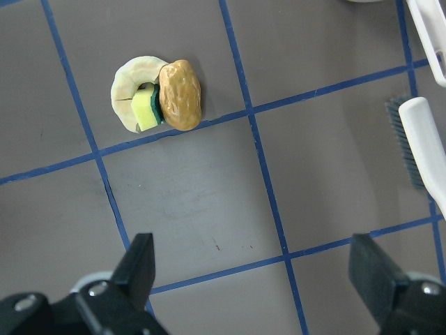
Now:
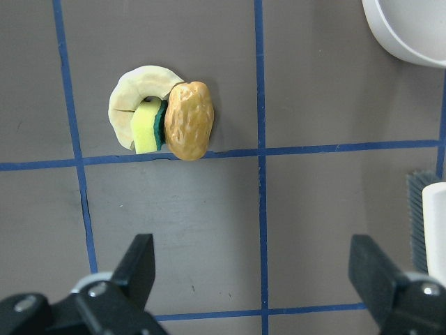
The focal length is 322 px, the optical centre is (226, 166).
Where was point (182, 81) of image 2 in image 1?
[167, 63]
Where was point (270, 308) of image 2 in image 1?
[290, 252]
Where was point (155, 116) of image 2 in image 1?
[151, 96]
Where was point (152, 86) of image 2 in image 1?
[143, 73]
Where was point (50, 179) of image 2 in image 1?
[76, 175]
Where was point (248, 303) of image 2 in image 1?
[269, 252]
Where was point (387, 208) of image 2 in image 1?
[375, 137]
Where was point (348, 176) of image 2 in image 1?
[332, 116]
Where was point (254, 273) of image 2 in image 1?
[268, 222]
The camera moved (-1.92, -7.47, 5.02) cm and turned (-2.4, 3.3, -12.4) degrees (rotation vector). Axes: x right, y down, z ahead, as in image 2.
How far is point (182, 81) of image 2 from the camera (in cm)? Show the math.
Same point in image 1: (167, 63)
Lens distortion: small
Corrected for the turn = (167, 63) rotated by (2.4, -3.3, 12.4) degrees = (172, 34)
Shift in y = 34 − 81 = -47 px
Pixels from centre = 34 − 166 = -132 px
Depth = (focal length × move down − pixels from centre × move ahead) / shift = (322 × (-7.47) − (-132) × 5.02) / (-47) = (-2405.34 − (-662.64)) / (-47) = -1742.7 / (-47) = 37.1 cm
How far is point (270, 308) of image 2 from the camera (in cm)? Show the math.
Same point in image 1: (290, 252)
Lens distortion: small
Corrected for the turn = (290, 252) rotated by (2.4, -3.3, 12.4) degrees = (252, 247)
Shift in y = 247 − 308 = -61 px
Pixels from centre = 247 − 166 = 81 px
Depth = (focal length × move down − pixels from centre × move ahead) / shift = (322 × (-7.47) − 81 × 5.02) / (-61) = (-2405.34 − 406.62) / (-61) = -2811.96 / (-61) = 46.1 cm
